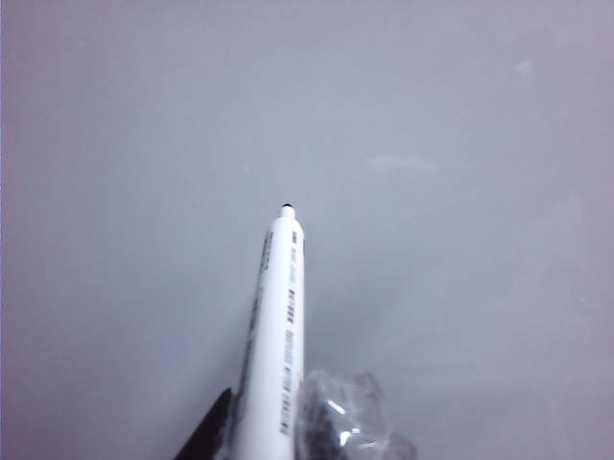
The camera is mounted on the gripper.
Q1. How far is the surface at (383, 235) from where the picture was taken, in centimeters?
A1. Looks like 24.3 cm.

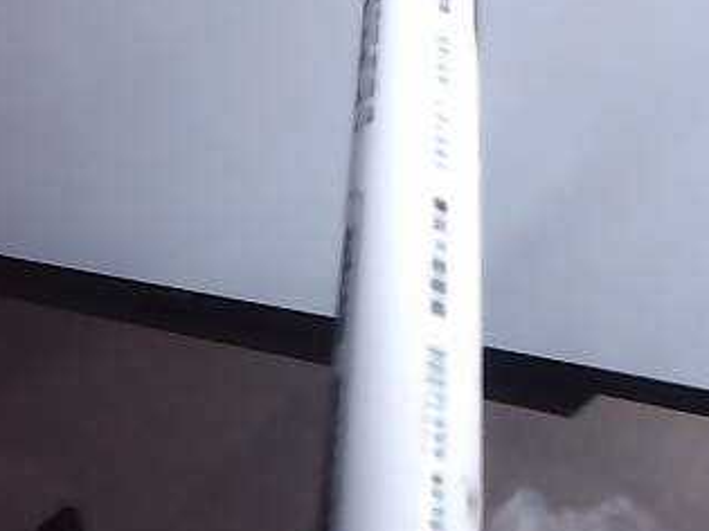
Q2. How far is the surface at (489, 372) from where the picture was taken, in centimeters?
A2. Looks like 58.4 cm.

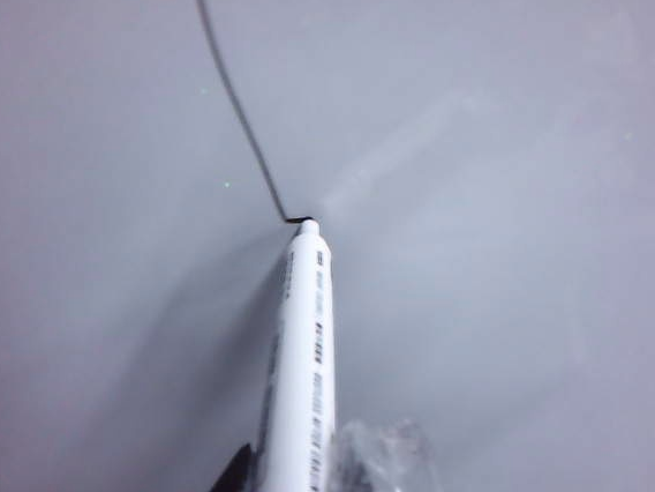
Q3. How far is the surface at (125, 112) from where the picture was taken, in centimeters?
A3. Looks like 16.5 cm.

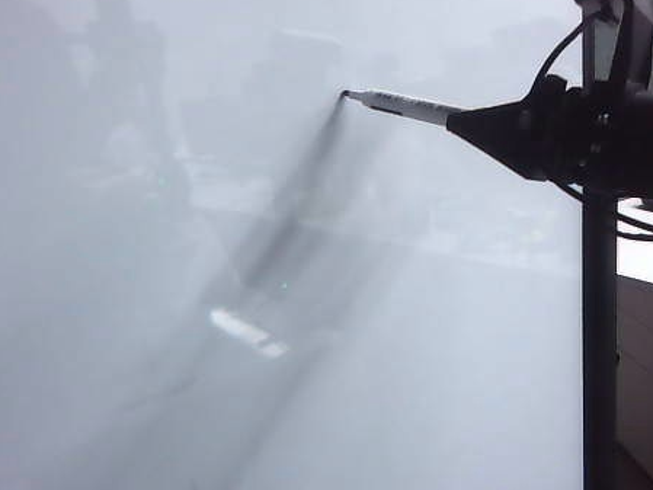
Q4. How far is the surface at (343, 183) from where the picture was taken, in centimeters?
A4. Looks like 53.1 cm.

